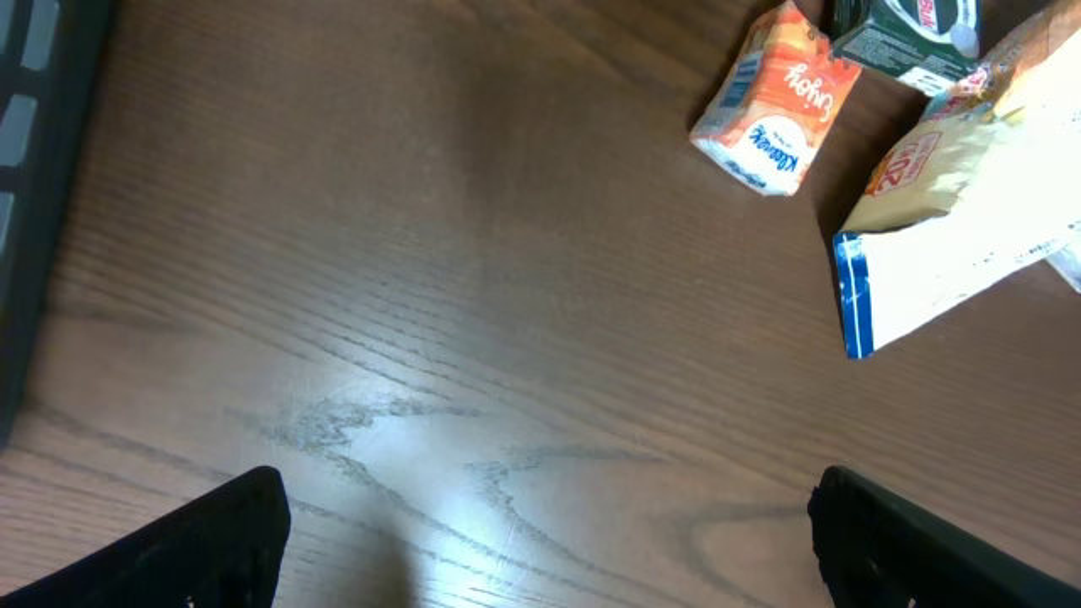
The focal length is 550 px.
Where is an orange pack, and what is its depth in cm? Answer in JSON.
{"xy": [760, 132], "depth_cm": 24.7}
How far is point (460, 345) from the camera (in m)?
0.276
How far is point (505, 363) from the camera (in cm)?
28.1
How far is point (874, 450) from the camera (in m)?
0.321
